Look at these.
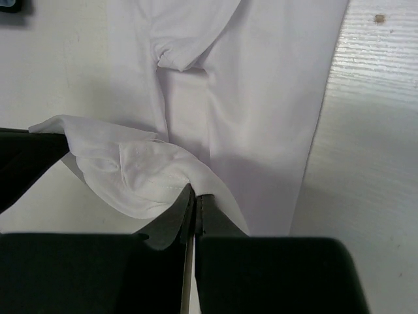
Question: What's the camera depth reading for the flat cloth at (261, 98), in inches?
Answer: 8.3

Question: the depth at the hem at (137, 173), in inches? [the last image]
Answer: 7.6

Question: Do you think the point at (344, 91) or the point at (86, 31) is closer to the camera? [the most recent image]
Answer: point at (344, 91)

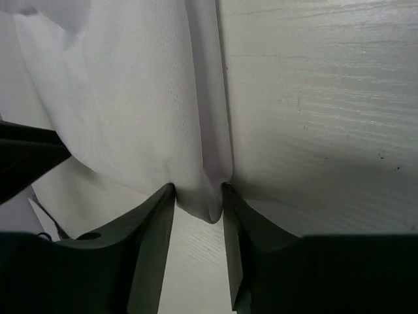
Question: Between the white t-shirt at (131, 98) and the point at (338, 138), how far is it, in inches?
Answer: 4.6

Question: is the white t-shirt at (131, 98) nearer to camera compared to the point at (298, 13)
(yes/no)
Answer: No.

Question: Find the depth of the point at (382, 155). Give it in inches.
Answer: 3.5

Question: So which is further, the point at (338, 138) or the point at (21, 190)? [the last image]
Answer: point at (21, 190)

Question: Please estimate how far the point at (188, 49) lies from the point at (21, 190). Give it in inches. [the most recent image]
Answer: 9.5

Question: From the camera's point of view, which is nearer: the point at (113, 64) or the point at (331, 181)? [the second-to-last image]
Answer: point at (331, 181)

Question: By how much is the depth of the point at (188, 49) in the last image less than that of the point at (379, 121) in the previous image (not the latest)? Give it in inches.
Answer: 2.5

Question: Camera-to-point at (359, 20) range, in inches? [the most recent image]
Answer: 3.1

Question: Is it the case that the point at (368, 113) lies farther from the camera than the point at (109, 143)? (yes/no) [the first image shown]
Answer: No.

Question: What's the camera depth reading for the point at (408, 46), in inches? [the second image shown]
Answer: 2.9

